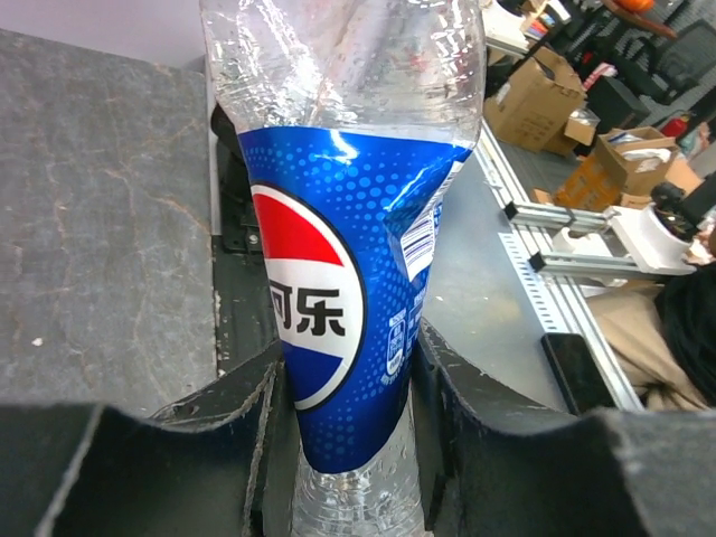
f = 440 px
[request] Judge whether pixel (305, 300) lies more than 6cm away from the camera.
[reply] Yes
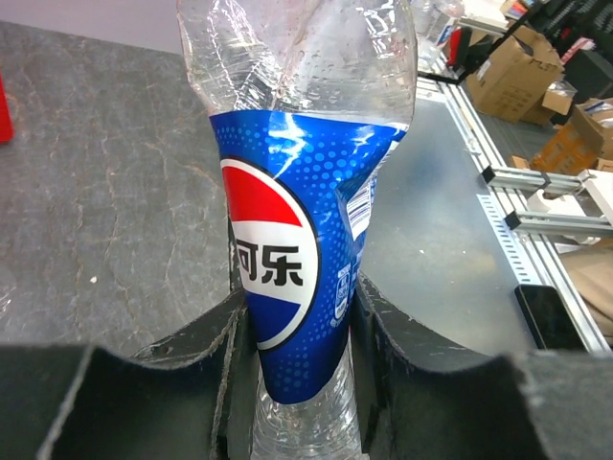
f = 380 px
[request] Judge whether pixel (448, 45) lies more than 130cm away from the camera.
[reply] No
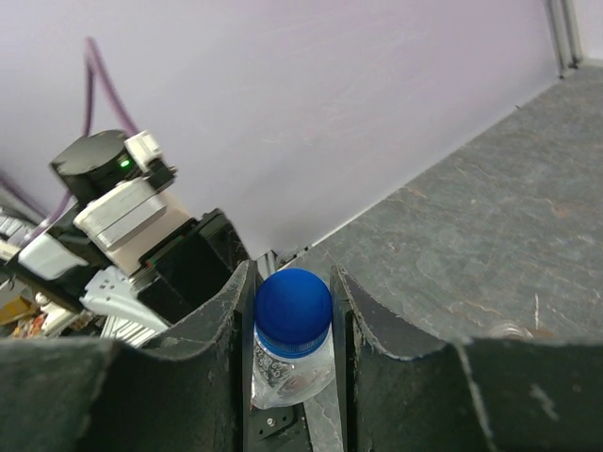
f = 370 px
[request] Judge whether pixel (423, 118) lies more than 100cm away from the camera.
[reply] No
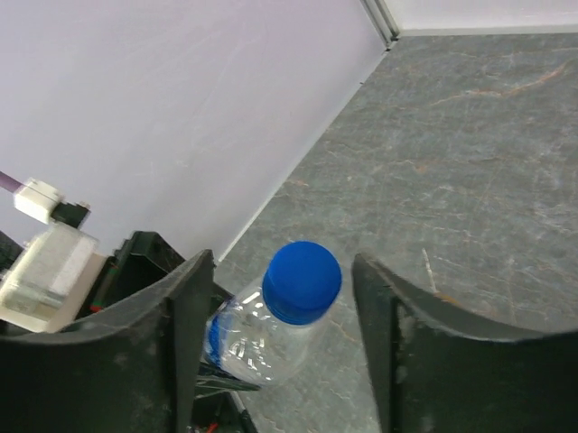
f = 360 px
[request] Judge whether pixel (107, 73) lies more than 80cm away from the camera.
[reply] No
